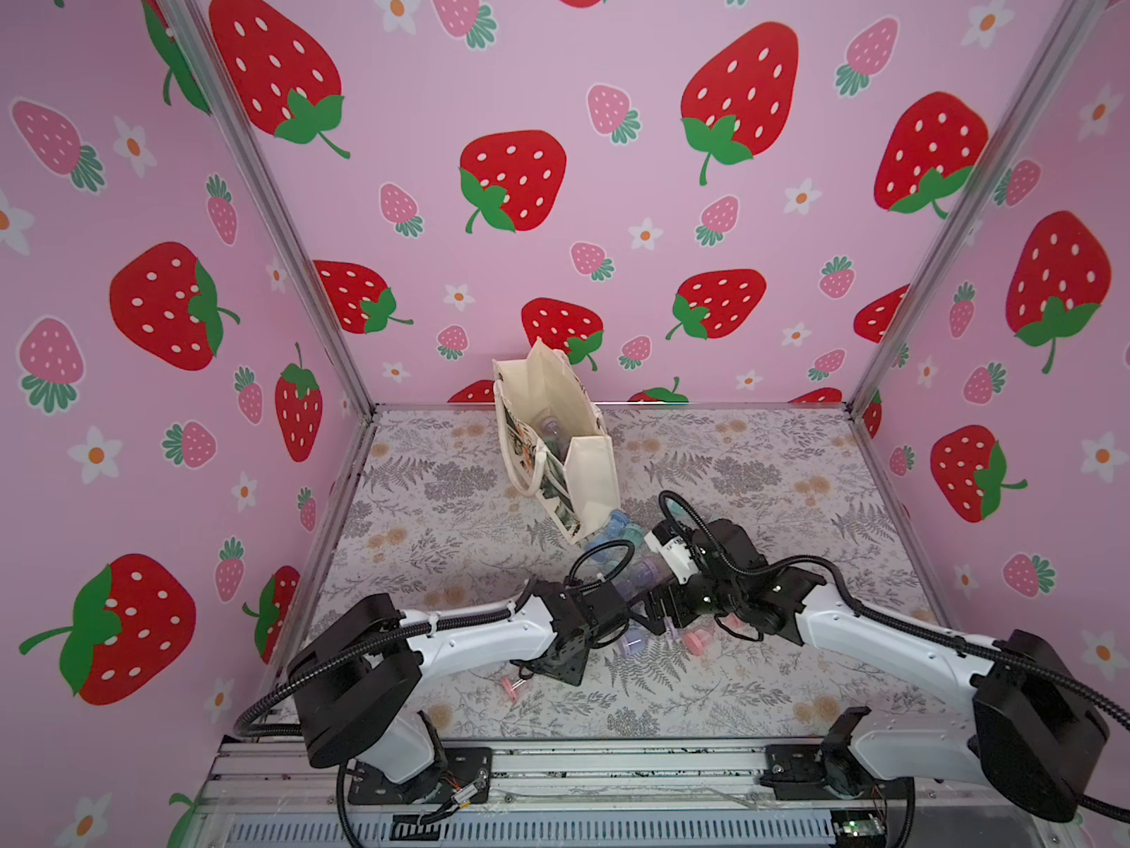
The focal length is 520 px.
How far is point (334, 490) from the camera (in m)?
1.14
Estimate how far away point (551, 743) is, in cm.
79.3
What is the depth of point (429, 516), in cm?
104.5
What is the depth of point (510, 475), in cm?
98.9
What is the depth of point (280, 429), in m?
0.94
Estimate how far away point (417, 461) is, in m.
1.14
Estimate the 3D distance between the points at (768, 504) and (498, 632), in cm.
71.2
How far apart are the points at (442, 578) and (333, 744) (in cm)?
53.9
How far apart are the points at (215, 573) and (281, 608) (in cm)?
19.5
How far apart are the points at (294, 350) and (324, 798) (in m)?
0.76
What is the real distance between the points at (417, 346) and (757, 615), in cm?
89.0
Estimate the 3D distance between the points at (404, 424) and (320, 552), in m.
0.34
